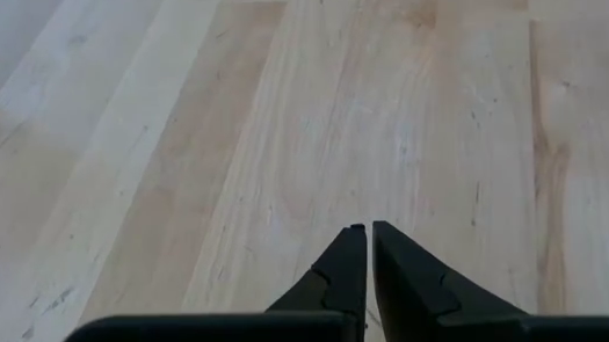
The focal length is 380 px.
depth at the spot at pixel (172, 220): 0.184 metres
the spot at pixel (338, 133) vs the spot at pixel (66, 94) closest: the spot at pixel (338, 133)
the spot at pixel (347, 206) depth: 0.164 metres
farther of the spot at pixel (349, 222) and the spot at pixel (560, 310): the spot at pixel (349, 222)
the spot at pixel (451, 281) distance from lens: 0.068 metres
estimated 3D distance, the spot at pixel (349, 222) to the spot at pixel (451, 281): 0.093 metres
